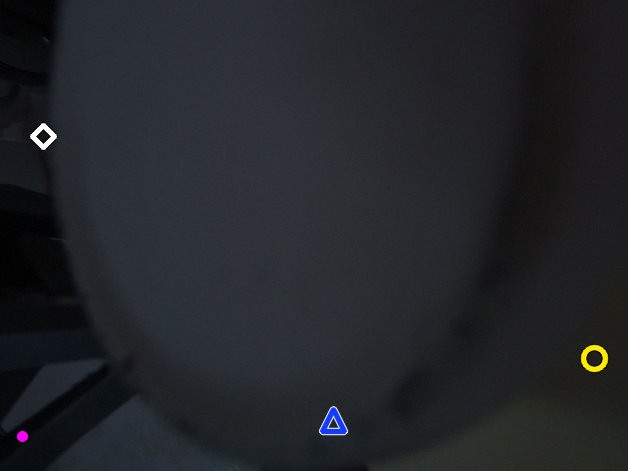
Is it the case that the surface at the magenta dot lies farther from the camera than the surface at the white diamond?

no

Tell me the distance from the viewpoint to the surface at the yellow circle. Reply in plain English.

8.4cm.

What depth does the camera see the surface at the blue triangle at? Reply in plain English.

Estimated at 4.3cm.

